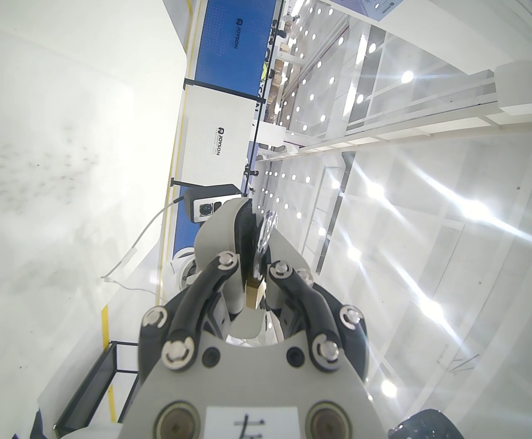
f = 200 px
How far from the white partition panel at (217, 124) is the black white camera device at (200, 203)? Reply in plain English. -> roughly 285 cm
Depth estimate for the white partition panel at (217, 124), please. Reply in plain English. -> Estimated at 271 cm.
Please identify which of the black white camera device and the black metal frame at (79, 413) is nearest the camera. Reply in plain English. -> The black white camera device.
